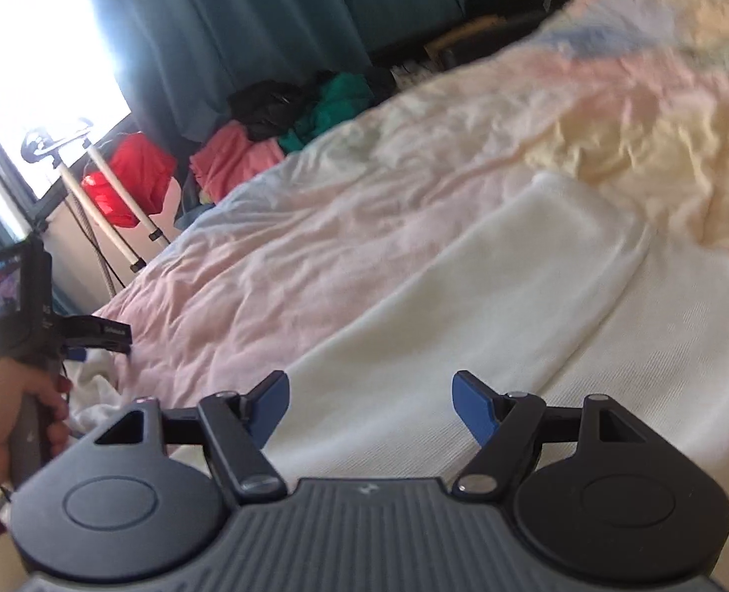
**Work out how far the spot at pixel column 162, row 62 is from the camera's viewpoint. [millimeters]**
1042

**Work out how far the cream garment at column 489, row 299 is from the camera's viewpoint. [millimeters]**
214

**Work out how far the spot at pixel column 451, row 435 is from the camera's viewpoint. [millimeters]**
163

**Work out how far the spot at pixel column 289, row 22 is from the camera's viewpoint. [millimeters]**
1159

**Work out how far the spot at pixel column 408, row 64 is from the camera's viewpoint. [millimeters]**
1310

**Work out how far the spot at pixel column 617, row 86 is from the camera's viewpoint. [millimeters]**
335

